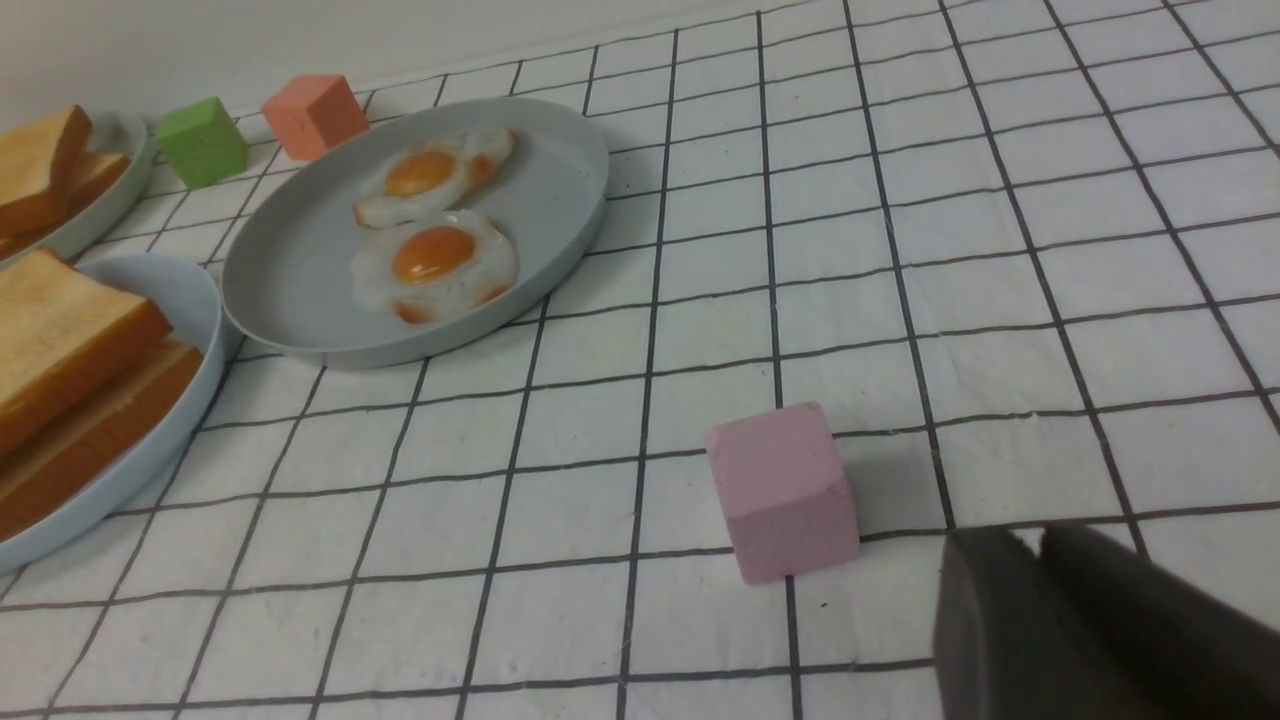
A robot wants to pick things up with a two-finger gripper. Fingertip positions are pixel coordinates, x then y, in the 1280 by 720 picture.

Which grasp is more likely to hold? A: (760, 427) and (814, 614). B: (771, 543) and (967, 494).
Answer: A

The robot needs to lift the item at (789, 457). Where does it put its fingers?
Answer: [[692, 534], [881, 488]]

